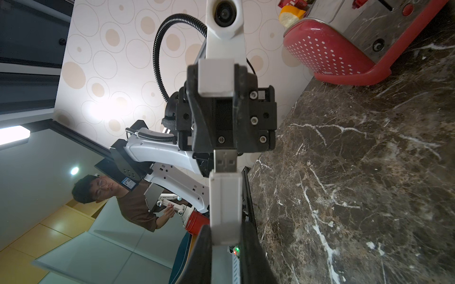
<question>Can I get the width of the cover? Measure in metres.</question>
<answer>0.02 metres.</answer>
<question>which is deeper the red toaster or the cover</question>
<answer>The red toaster.</answer>
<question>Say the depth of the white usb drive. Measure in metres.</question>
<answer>0.09 metres.</answer>
